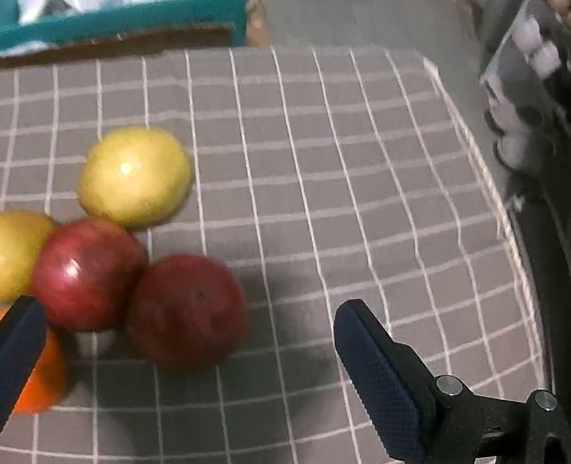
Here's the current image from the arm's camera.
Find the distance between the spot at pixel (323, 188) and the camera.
31.2 cm.
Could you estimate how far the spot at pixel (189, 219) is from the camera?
28.2 cm.
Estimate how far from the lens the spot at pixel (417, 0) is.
120.7 cm.
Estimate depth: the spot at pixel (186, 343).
19.7 cm.
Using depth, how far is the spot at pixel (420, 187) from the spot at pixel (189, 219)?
19.1 cm.
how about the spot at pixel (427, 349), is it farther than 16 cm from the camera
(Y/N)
Y.
